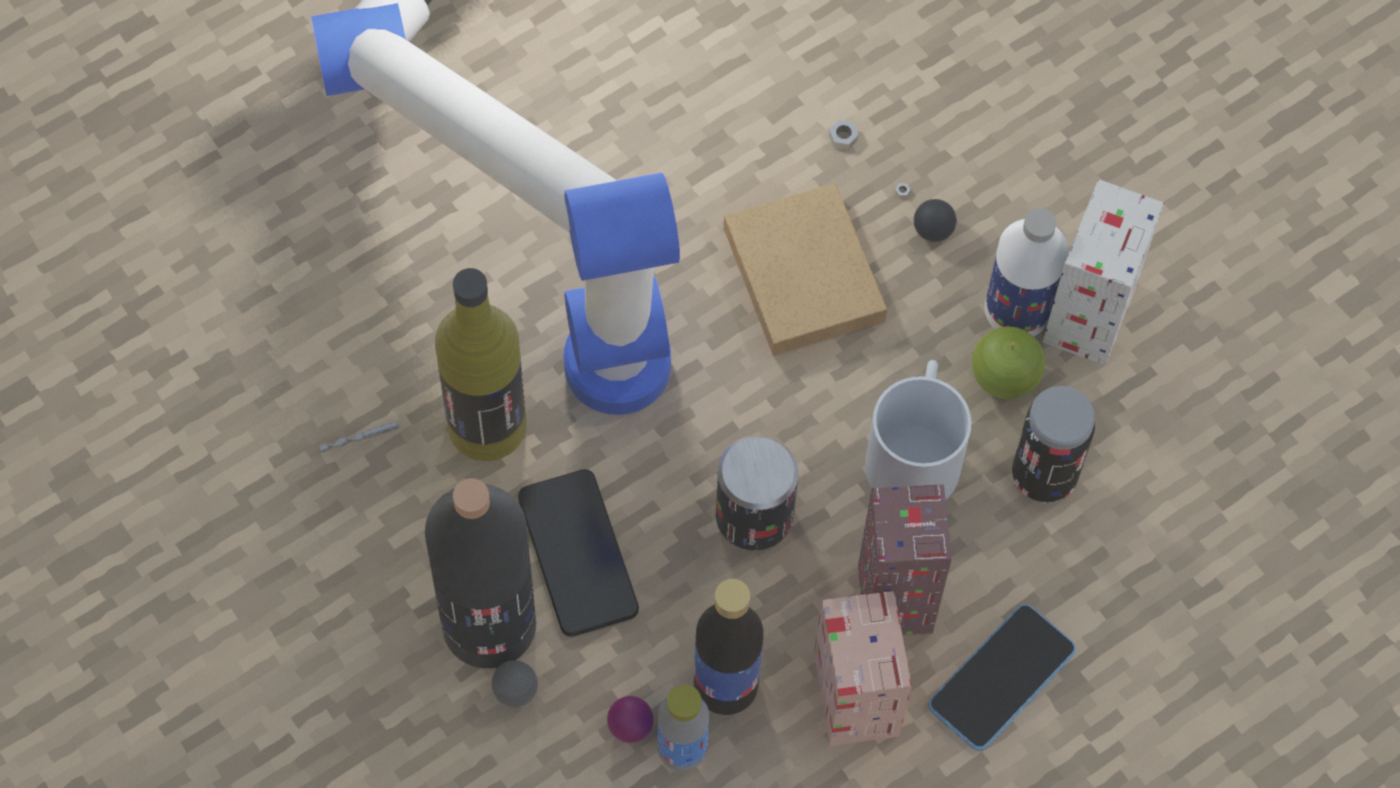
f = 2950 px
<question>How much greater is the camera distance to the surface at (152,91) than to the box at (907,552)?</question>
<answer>1.3 ft</answer>
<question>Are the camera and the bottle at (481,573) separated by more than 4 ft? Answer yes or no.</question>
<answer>yes</answer>
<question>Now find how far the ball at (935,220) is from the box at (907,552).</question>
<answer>1.4 ft</answer>
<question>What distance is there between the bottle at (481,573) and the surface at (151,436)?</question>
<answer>1.5 ft</answer>
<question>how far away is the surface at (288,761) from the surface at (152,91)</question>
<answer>2.4 ft</answer>
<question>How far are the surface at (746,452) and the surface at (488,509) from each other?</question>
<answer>1.0 ft</answer>
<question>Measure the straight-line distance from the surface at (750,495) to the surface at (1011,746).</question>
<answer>1.1 ft</answer>
